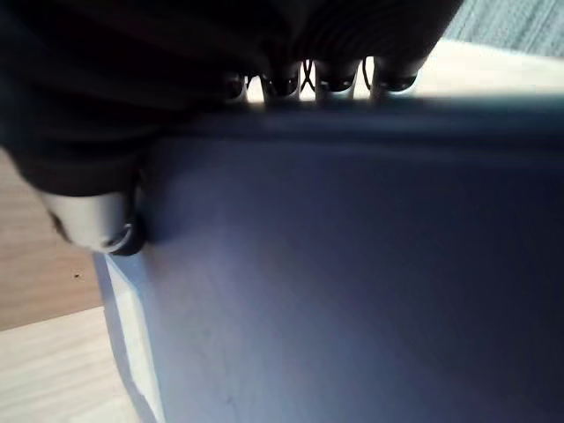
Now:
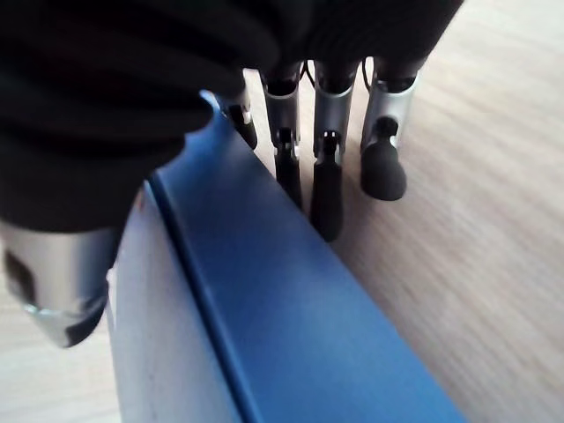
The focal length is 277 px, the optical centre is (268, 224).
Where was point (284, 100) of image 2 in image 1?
on the gripper
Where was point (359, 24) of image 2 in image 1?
on the gripper
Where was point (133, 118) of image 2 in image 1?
on the gripper
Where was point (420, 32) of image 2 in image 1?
on the gripper
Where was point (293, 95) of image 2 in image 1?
on the gripper
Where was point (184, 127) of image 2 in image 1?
on the gripper
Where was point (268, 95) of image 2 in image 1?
on the gripper
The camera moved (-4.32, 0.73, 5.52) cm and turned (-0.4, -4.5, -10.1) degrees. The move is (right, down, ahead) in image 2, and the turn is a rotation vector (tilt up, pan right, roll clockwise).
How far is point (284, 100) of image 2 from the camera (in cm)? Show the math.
Match in image 1: it moves with the camera, so can't triangulate
Estimated depth ≈ 12.1 cm
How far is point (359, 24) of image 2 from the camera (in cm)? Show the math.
Match in image 1: it moves with the camera, so can't triangulate
Estimated depth ≈ 6.3 cm
